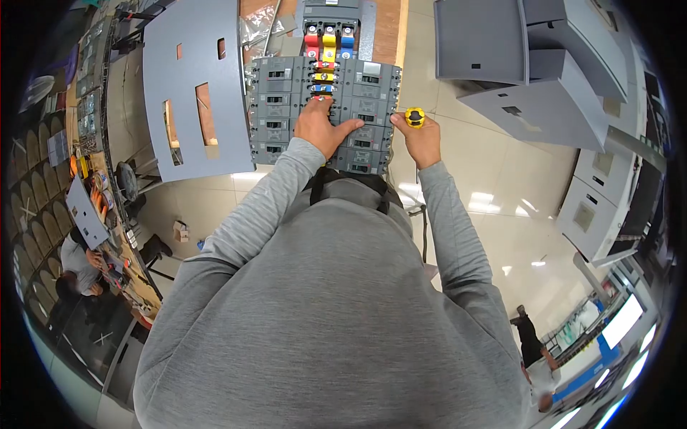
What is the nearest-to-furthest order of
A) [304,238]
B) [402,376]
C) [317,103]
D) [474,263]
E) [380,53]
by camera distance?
[402,376] → [304,238] → [474,263] → [317,103] → [380,53]

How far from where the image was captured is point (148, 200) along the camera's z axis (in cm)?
132.1

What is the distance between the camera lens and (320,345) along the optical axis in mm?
149

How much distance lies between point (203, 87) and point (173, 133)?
0.184m

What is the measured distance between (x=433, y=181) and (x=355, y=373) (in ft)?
1.045

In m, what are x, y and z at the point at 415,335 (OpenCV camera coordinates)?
(0.064, 0.117, 0.171)

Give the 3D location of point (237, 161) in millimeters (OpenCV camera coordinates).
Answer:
(-301, -127, 552)

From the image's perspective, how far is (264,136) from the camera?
0.404 m

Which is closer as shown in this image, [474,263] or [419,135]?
[474,263]

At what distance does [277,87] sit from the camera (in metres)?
0.356

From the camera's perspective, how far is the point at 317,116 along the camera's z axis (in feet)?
1.083

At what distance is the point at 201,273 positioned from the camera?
0.226 meters

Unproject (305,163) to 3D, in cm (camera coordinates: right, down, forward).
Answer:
(-6.2, -6.9, 33.6)

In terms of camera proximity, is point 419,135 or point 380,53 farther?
point 380,53

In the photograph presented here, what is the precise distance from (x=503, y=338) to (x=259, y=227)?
0.387 m

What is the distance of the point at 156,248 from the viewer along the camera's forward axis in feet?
5.247

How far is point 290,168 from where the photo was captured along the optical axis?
1.083 ft

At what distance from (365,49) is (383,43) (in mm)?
48

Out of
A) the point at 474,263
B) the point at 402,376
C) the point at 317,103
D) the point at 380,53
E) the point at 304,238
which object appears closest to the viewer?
the point at 402,376

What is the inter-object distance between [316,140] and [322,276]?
0.214 meters

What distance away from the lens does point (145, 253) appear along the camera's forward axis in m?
1.584

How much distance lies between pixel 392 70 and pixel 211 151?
0.526 meters
